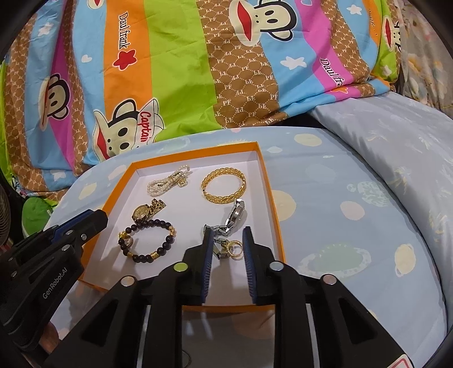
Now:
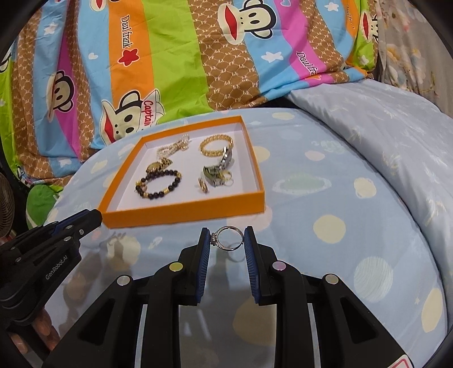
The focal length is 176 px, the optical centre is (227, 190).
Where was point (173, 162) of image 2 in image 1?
[166, 205]
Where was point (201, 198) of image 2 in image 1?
hidden
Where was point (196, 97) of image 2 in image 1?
[202, 109]
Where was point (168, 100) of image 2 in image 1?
[168, 111]
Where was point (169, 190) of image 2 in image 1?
[158, 254]
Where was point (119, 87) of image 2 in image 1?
[113, 96]
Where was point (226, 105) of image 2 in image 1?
[237, 121]
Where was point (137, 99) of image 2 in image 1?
[133, 109]
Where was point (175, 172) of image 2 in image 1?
[168, 225]
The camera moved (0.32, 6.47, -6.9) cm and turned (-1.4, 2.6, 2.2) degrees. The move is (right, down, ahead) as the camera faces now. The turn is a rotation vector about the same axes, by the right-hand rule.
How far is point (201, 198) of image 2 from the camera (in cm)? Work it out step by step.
In image 1: hidden, so can't triangulate
Depth by eye ~ 21.4 cm
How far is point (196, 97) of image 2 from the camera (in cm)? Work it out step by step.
In image 1: (202, 109)
Lens distortion: too large to triangulate
Depth by eye ~ 42.6 cm
